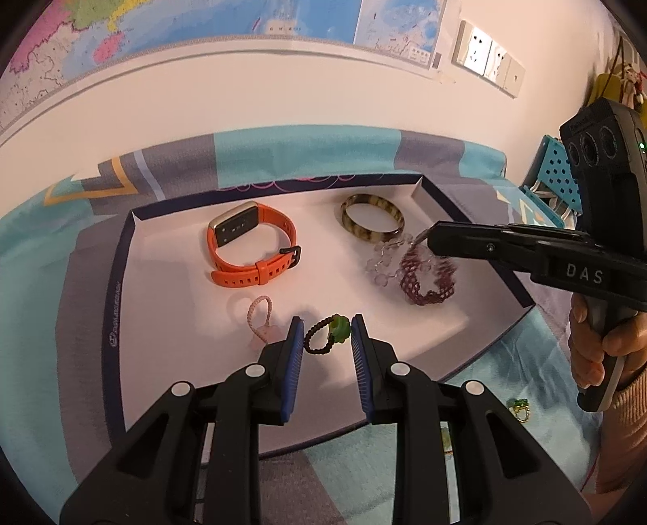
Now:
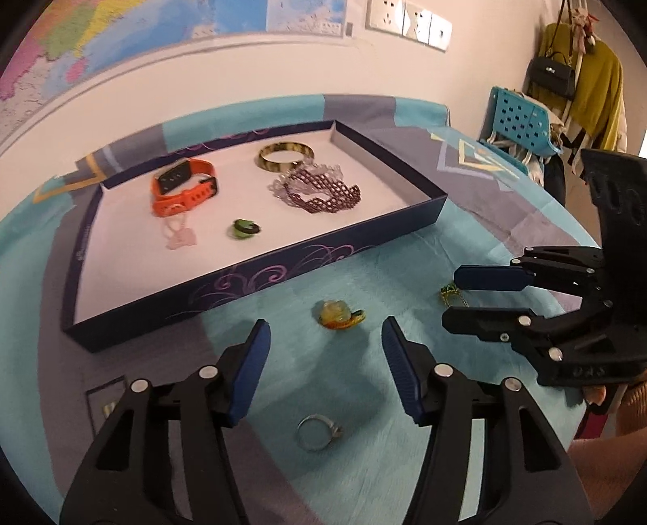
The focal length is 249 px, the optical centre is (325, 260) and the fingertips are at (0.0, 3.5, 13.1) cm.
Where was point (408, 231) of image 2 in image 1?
[496, 339]
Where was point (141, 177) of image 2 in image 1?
[188, 211]
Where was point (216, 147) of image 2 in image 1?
[291, 189]
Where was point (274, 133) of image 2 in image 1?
[359, 182]
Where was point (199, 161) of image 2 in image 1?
[271, 210]
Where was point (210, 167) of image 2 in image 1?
[289, 225]
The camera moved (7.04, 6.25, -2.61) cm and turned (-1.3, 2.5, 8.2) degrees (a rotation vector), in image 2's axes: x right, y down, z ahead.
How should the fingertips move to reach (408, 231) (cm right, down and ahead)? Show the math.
In image 1: (496, 339)
Lens distortion: too large to triangulate
Depth by eye ≈ 19.1 cm
Right of the camera ≈ 6.6 cm
Down from the camera ≈ -2.3 cm
Offset = (right, down, depth) - fingertips = (6.6, -2.3, 19.1) - (0.0, 3.5, 13.1) = (6.6, -5.8, 6.0) cm
Would the fingertips close on that exact spot? no
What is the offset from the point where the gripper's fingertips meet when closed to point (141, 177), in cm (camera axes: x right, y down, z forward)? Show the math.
In image 1: (188, 211)
Lens distortion: too large to triangulate
Depth by eye ≈ 20.1 cm
Right of the camera ≈ -19.7 cm
Down from the camera ≈ -8.8 cm
Offset = (right, down, depth) - fingertips = (-19.7, -8.8, 20.1) - (0.0, 3.5, 13.1) = (-19.7, -12.3, 7.0) cm
Would the fingertips close on that exact spot? no
